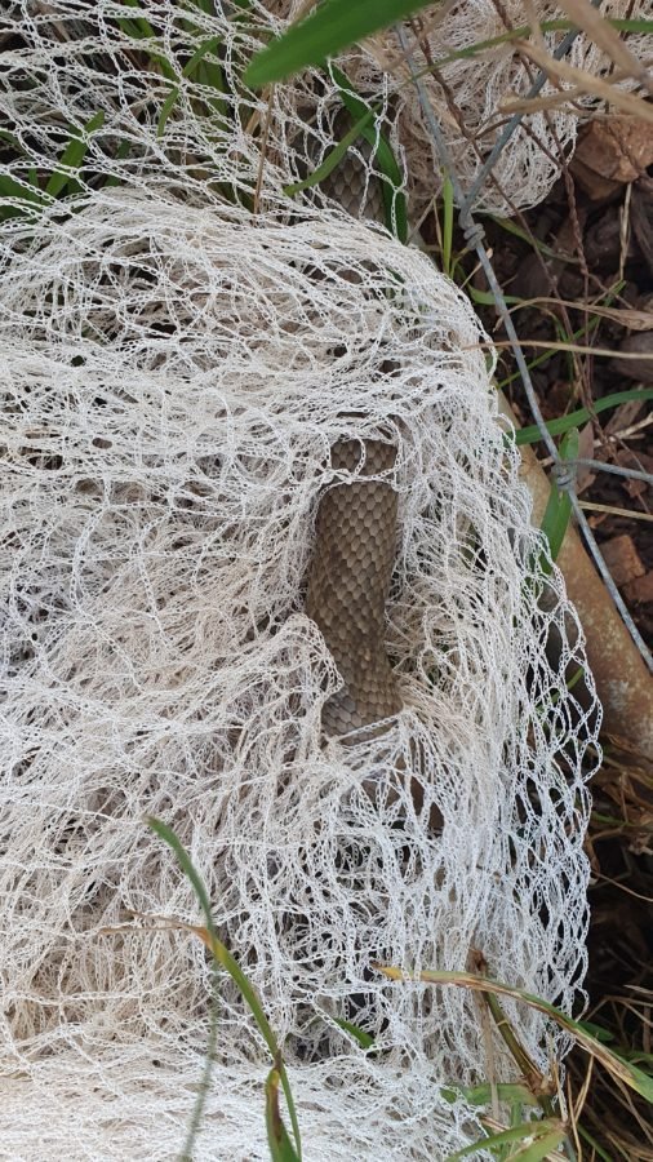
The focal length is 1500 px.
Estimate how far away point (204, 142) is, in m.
0.624
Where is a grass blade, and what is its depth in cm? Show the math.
Pixel: (381, 159)
Endpoints: (334, 65), (407, 240)
Span in pixels = sqrt((407 - 334)^2 + (240 - 65)^2) = 190 px
Actual span: about 8.0 cm
Depth = focal length * actual span / span in pixels = 1500 * 8.0 / 190 = 63.2 cm
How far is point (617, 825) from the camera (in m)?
0.761
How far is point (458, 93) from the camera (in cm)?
66.1
